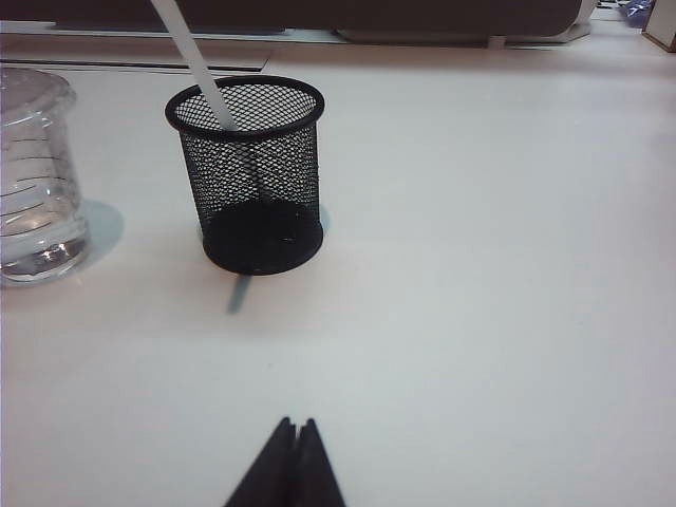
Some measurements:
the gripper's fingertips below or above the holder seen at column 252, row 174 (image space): Below.
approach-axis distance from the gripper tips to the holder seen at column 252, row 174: 7.6 in.
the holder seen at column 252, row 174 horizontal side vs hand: Left.
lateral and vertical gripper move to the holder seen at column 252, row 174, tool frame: Left by 1.8 in; down by 0.9 in.
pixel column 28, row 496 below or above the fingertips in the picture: Below.
